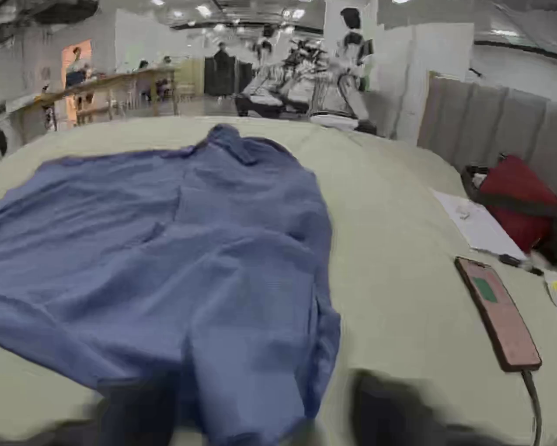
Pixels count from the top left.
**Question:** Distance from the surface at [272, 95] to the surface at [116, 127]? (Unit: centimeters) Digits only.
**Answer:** 332.0

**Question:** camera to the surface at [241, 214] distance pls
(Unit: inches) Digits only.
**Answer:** 11.0

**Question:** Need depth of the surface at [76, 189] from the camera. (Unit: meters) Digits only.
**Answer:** 0.314

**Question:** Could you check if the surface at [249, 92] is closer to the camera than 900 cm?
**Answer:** Yes.

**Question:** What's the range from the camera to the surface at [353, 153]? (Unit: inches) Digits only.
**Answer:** 24.7

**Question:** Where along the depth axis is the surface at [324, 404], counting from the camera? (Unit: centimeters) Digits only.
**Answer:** 12.4

